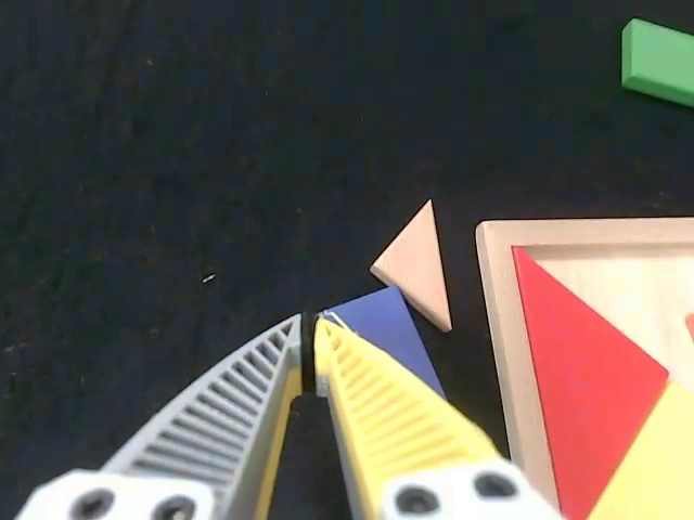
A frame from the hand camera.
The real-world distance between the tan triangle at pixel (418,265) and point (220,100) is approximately 10.1 centimeters.
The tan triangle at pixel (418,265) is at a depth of 17.4 centimeters.
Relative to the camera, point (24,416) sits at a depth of 14.9 centimeters.
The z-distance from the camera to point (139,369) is 15.8 centimeters.
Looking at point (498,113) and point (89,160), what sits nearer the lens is point (89,160).
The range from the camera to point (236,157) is 18.7 centimeters.
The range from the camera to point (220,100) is 19.5 centimeters.
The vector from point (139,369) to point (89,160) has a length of 7.9 centimeters.
